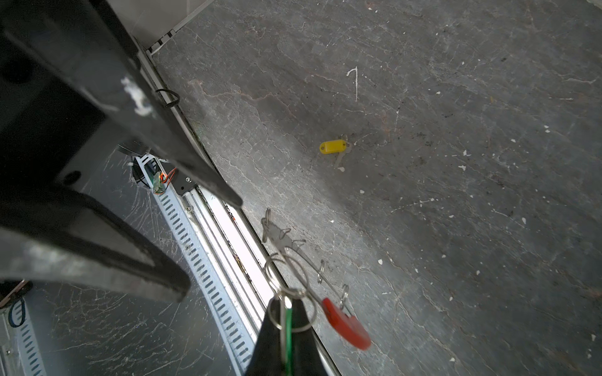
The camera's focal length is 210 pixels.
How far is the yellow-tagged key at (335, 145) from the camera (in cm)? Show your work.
Actual size ≈ 4.9 cm
Opposite edges: (320, 148), (346, 144)
Apparent size = √((346 − 320)² + (148 − 144)²) = 26 px
Distance from the camera = focal length × actual size ÷ apparent size = 210 × 4.9 ÷ 26 = 39.6 cm
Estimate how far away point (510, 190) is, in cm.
33.9
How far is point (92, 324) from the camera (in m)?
0.402
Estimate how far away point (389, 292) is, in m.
0.340
